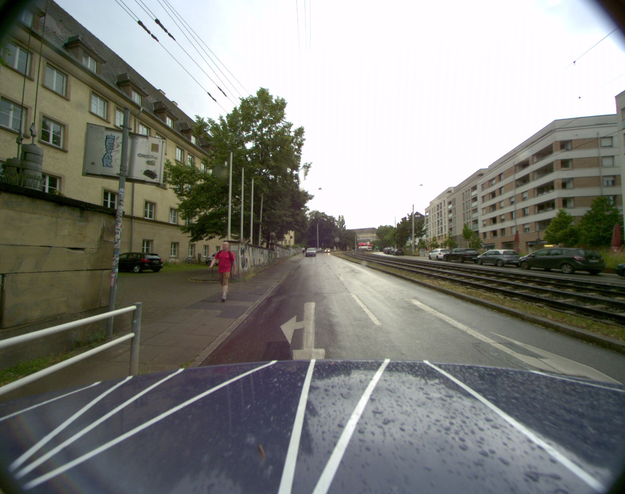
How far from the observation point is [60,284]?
119 inches

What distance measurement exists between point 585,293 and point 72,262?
1350 cm

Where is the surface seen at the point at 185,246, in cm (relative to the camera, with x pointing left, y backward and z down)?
(1583, -2699, -35)

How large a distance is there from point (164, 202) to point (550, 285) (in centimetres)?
3068

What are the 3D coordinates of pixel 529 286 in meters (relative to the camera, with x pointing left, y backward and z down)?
(-8.97, -9.11, 1.55)

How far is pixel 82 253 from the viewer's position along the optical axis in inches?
130

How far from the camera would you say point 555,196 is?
3336 cm

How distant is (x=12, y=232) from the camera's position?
8.39 ft

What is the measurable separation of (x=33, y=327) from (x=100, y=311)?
2.75 feet

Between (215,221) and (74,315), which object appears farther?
(215,221)

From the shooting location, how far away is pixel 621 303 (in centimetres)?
641

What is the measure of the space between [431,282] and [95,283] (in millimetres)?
10385

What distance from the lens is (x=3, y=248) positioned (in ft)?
8.16

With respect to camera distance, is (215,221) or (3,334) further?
(215,221)

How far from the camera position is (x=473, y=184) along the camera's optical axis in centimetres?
5685

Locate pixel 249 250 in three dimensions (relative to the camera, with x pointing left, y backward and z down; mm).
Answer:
(3537, -12087, 87)

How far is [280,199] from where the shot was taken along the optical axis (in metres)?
18.8

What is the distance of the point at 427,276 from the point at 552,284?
4.90 m

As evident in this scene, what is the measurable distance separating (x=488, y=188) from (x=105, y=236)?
6514 cm

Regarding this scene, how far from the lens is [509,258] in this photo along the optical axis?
59.3ft

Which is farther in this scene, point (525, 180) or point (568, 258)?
point (525, 180)

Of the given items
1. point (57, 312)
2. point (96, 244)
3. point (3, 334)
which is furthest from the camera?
point (96, 244)

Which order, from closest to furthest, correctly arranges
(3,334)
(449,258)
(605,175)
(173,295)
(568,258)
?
(3,334) < (173,295) < (568,258) < (449,258) < (605,175)
